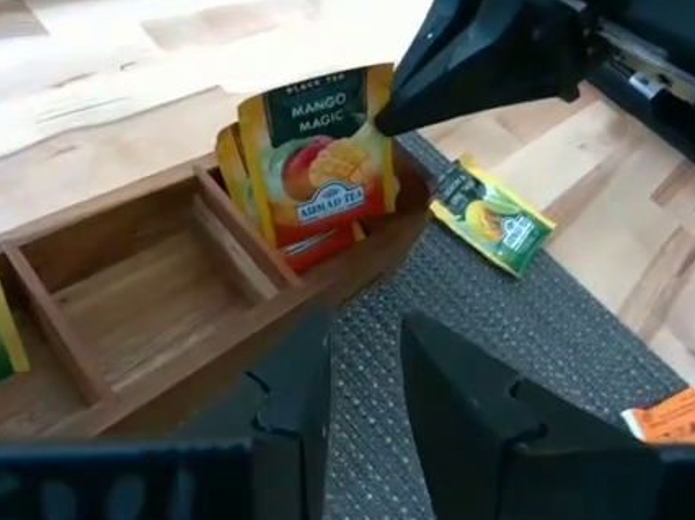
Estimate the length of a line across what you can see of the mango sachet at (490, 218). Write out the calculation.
Actual size ≈ 7.4 cm
Edges: (440, 177), (534, 253)
Size in the image = √((534 − 440)² + (253 − 177)²) = 121 px
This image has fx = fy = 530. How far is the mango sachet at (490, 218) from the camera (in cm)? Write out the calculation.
Depth = focal length × actual size / size in the image = 530 × 7.4 / 121 = 32.4 cm
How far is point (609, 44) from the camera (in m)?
0.190
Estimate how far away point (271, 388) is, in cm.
7.1
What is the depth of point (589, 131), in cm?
43.1
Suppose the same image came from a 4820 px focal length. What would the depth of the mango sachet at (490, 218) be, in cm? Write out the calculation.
Depth = focal length × actual size / size in the image = 4820 × 7.4 / 121 = 294.8 cm
